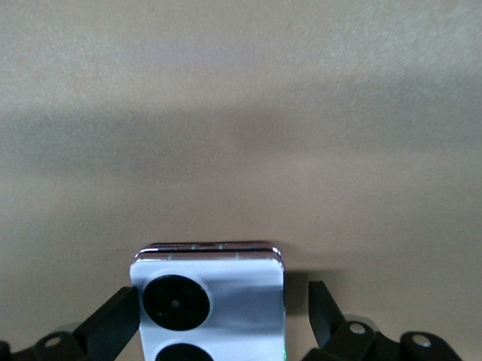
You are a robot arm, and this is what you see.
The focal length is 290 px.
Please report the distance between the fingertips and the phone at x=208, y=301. That's about 29 mm.
